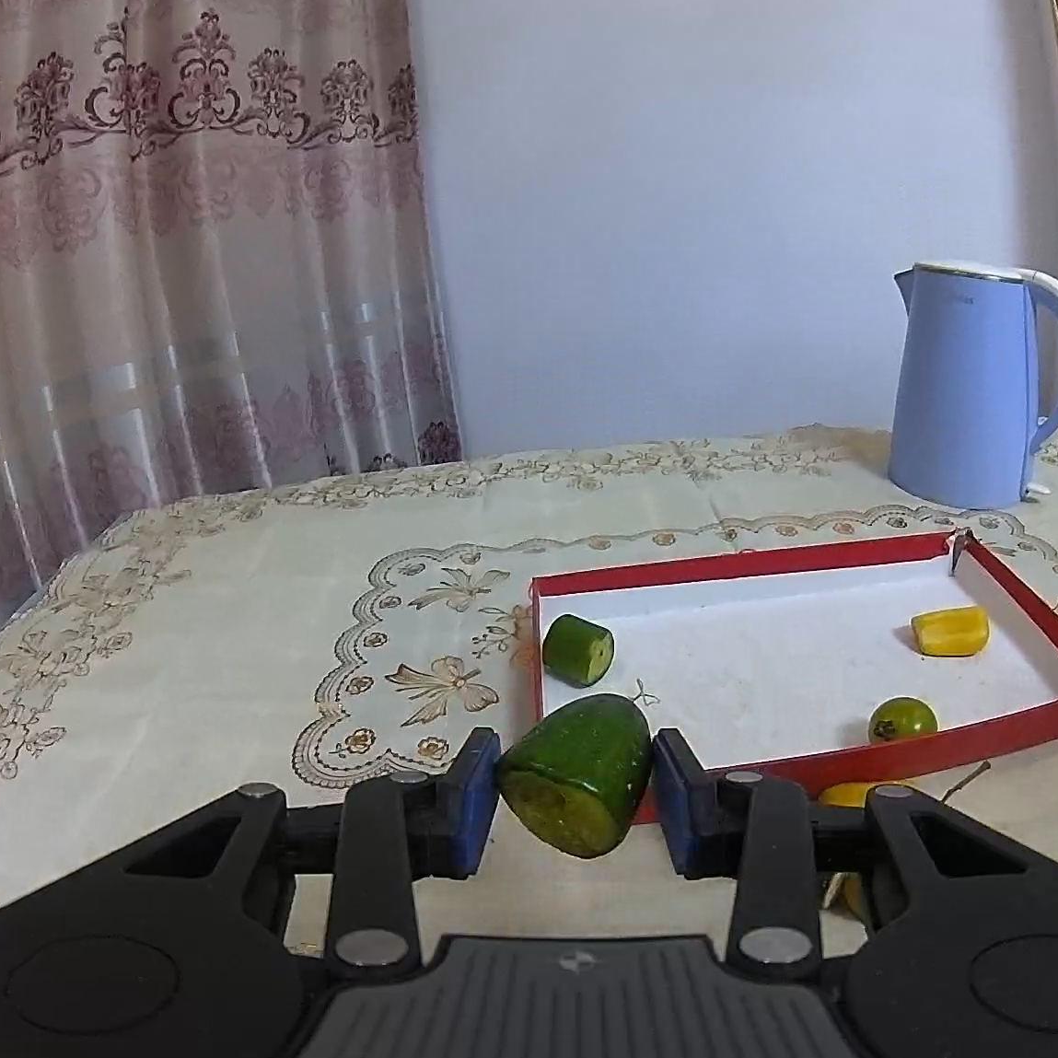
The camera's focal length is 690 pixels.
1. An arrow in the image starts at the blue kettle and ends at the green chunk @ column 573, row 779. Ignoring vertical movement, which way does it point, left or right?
left
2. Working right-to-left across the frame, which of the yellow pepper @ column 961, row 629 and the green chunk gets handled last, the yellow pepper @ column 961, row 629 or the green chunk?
the green chunk
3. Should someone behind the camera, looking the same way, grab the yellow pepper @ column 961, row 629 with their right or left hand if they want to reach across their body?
left
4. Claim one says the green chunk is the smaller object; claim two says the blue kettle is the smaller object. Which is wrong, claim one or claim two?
claim two
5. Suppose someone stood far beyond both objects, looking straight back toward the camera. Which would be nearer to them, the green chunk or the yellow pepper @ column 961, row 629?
the yellow pepper
